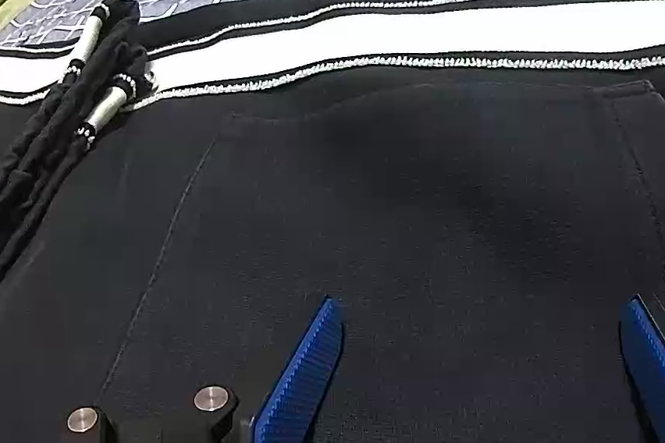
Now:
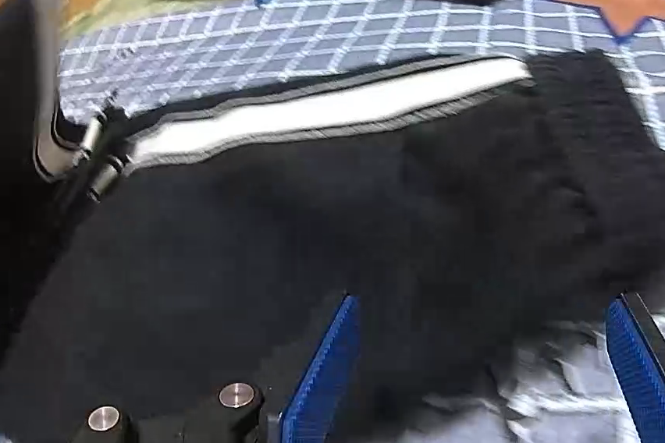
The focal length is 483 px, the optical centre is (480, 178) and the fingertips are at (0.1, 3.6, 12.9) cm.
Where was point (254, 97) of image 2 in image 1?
[381, 3]
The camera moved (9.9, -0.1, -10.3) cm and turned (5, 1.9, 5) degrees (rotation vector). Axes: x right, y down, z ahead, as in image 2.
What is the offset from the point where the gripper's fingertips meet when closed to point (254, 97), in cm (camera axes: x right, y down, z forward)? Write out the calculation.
Same point in image 1: (381, 3)
Lens distortion: too large to triangulate
Estimated depth ≈ 31.8 cm
Right of the camera ≈ -16.3 cm
Down from the camera ≈ -5.8 cm
From the fingertips = (right, down, depth) - fingertips = (-16.3, -5.8, 31.8) - (0.1, 3.6, 12.9) = (-16.4, -9.4, 18.9) cm
Is that point where the fingertips would close? no
